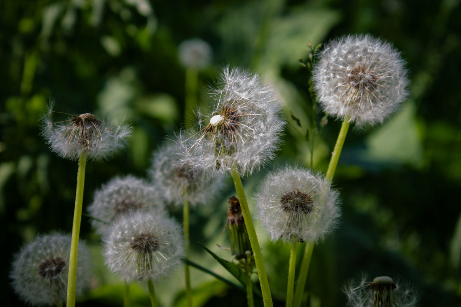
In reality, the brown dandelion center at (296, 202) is 1.3 cm wide.
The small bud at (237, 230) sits 26.4 cm from the camera.
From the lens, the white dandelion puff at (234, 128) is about 23.7 cm away.
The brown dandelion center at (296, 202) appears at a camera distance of 24.2 cm.
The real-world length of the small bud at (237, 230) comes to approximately 2.8 cm.
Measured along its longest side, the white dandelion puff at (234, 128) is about 4.7 cm.
